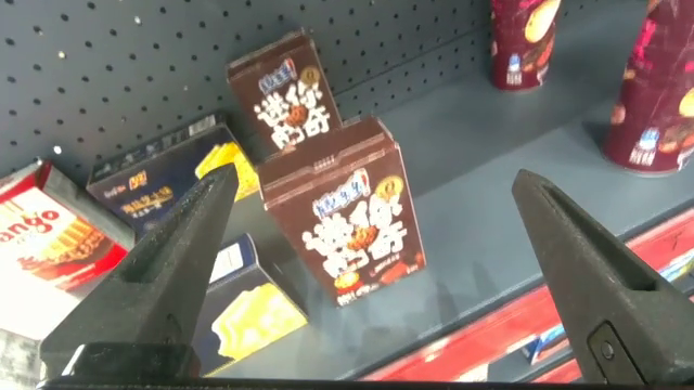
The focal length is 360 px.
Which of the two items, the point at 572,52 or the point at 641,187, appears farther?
the point at 572,52

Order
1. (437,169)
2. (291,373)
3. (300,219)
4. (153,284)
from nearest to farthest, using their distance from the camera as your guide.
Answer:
(153,284) → (300,219) → (291,373) → (437,169)

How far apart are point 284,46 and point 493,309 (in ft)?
1.01

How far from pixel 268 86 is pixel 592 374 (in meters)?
0.35

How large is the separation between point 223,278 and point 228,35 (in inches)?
9.97

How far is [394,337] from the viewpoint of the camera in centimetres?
30.0

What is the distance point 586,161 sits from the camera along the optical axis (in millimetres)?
363

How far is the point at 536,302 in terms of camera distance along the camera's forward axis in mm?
297

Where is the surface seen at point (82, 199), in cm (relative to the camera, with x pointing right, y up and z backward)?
(-28.4, 0.0, -38.8)

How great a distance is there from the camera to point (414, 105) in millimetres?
486

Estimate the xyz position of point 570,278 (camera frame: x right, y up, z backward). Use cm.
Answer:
(5.8, -2.1, -9.3)

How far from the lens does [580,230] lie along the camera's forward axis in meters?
0.10

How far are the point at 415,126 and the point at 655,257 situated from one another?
27.4 centimetres

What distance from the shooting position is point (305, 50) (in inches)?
13.96

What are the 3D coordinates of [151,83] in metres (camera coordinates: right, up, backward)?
(-0.198, 0.118, -0.366)

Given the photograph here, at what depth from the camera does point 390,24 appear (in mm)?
422

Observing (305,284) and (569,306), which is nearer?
(569,306)

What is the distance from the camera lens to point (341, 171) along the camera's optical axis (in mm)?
220

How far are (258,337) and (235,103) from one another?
0.26m

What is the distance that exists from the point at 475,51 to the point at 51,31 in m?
0.47

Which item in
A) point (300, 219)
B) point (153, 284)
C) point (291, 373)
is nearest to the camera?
point (153, 284)

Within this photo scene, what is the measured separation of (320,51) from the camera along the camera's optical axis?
1.353ft

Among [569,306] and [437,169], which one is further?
[437,169]
